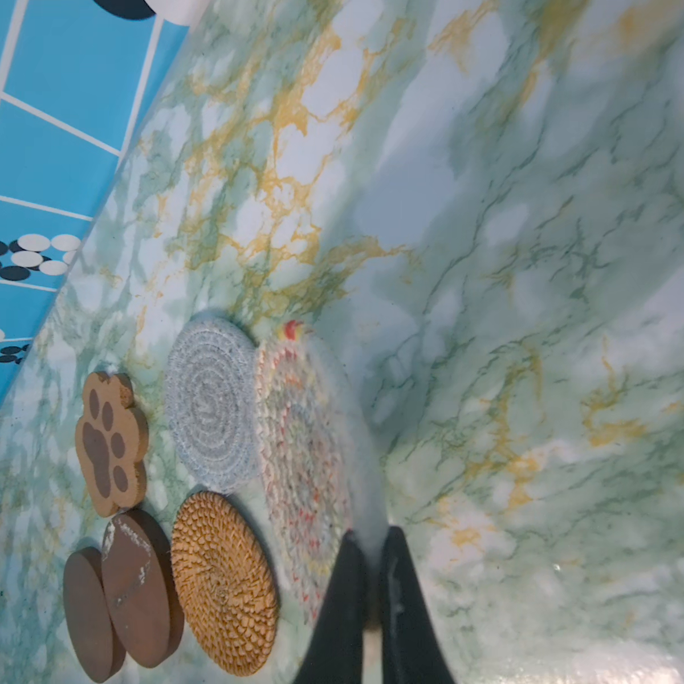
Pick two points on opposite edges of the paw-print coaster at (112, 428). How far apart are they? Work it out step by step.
Actual size ≈ 11.5 cm
Opposite edges: (111, 375), (111, 514)
Size in pixels = 514 − 375 = 139 px
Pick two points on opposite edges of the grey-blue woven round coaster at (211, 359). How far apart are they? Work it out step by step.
Actual size ≈ 10.4 cm
Opposite edges: (208, 317), (213, 489)
Size in pixels = √((213 − 208)² + (489 − 317)²) = 172 px
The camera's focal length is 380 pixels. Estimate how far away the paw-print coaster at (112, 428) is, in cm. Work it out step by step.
Depth = focal length × actual size / size in pixels = 380 × 11.5 / 139 = 31.4 cm
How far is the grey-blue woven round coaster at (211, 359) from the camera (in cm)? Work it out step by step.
Depth = focal length × actual size / size in pixels = 380 × 10.4 / 172 = 23.0 cm
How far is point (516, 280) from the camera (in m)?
0.145
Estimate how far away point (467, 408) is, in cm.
15.6
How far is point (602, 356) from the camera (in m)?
0.130
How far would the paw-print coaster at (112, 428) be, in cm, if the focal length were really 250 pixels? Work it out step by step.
Depth = focal length × actual size / size in pixels = 250 × 11.5 / 139 = 20.7 cm
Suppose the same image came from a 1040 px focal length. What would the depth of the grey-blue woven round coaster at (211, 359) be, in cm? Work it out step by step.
Depth = focal length × actual size / size in pixels = 1040 × 10.4 / 172 = 62.9 cm
